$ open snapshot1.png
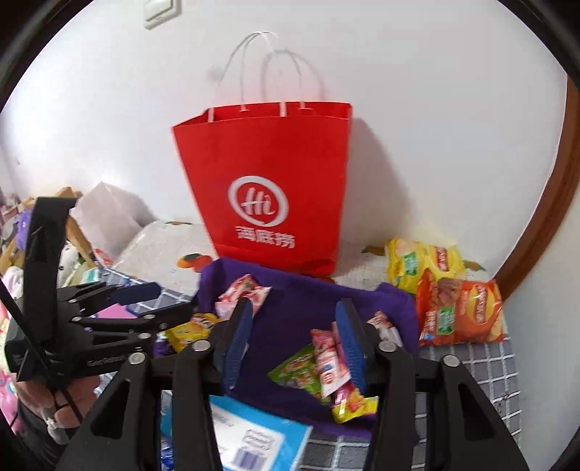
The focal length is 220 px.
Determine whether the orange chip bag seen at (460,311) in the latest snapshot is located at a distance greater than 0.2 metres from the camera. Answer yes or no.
yes

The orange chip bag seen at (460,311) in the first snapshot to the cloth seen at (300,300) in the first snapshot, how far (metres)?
0.263 metres

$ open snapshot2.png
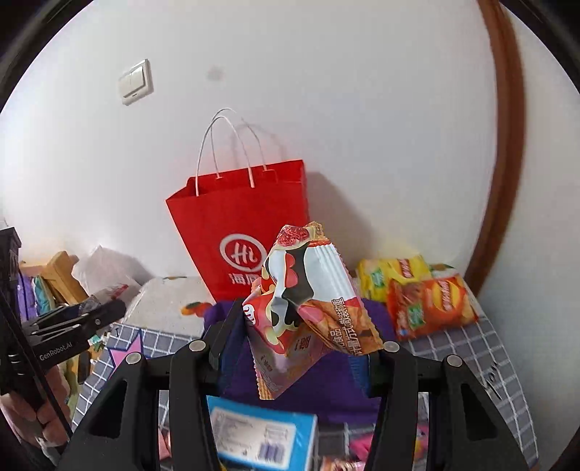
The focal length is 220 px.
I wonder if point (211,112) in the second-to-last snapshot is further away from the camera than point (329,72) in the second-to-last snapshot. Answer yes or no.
yes

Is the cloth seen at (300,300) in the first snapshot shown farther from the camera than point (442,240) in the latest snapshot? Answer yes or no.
no

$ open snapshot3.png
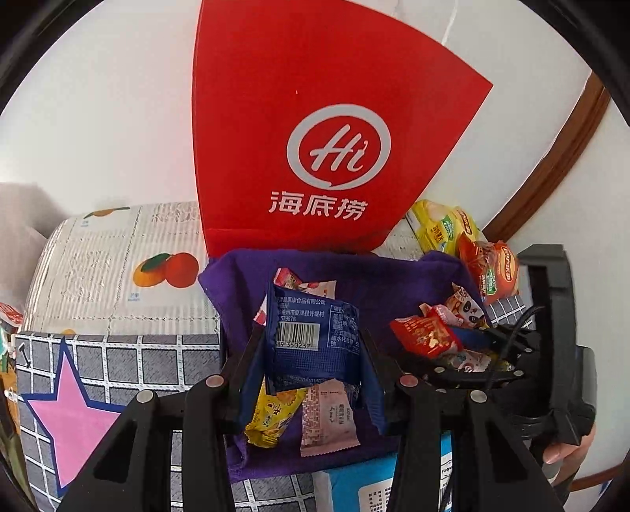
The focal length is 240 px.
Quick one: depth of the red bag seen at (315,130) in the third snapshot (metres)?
0.153 metres

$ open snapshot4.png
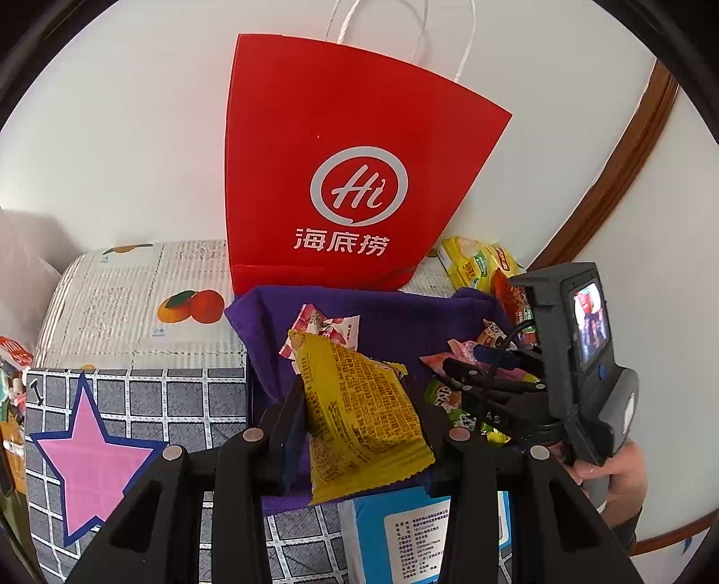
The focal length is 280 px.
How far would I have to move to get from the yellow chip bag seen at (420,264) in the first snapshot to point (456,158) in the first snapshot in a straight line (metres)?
0.198 metres

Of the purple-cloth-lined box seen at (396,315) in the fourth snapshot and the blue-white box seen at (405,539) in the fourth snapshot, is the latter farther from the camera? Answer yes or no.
no

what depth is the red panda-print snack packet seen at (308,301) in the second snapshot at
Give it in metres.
0.082 metres

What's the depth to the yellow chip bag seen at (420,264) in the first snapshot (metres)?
0.341 metres

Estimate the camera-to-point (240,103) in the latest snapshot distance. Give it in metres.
0.132 metres

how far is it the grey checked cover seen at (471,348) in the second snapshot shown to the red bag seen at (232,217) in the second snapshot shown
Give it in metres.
0.496 metres

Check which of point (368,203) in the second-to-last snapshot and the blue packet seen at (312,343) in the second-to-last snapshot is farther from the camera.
point (368,203) in the second-to-last snapshot

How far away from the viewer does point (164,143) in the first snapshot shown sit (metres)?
0.380 metres

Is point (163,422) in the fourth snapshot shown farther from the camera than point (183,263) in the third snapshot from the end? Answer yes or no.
no

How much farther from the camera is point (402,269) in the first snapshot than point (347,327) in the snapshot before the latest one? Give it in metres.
0.236 metres

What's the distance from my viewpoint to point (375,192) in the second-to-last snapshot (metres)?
0.220 metres

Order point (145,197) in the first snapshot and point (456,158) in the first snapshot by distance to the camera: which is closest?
point (456,158) in the first snapshot

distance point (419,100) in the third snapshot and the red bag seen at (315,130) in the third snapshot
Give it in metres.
0.085 metres

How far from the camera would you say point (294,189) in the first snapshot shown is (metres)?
0.268 metres

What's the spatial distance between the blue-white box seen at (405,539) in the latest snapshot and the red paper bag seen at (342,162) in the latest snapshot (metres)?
0.287 metres

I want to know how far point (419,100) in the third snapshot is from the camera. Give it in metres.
0.133 metres

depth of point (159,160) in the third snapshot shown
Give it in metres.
0.241 metres

